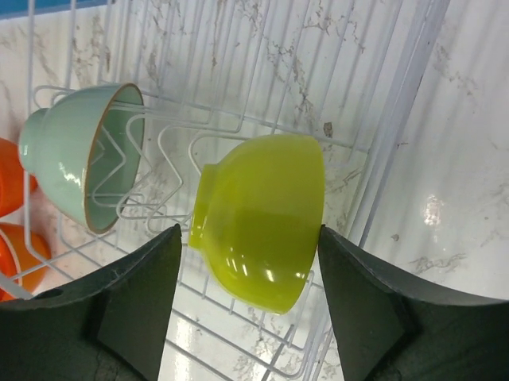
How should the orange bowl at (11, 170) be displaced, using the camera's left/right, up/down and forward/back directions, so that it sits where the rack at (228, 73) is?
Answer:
Right 26.8 centimeters / up 7.9 centimeters / back 9.5 centimeters.
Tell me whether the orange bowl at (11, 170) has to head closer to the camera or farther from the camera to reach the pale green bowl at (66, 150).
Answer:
Closer.
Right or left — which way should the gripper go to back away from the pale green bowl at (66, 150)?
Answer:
Right.
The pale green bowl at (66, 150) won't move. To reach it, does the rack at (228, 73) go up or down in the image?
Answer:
Down.
